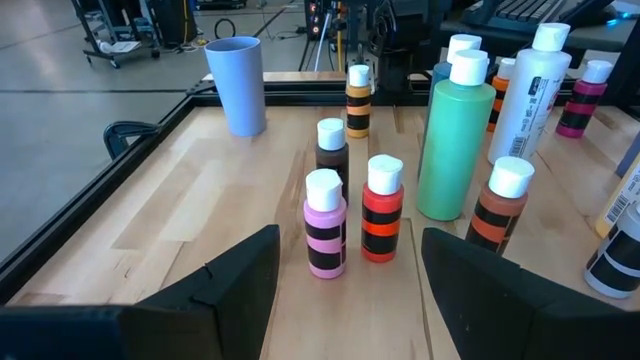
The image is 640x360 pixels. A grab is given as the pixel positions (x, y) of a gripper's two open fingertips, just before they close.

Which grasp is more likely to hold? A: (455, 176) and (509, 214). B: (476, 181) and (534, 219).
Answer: B

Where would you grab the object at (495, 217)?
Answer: [[468, 187], [540, 211]]

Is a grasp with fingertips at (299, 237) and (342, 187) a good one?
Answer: Yes

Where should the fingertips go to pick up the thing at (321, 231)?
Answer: [[292, 213], [360, 209]]

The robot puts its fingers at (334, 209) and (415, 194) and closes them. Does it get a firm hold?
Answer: No

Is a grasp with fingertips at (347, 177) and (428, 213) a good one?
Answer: Yes

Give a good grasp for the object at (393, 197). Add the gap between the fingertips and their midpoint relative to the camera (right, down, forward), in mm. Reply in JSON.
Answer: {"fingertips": [[349, 193], [417, 199]], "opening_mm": 55, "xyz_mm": [49, 11, 266]}

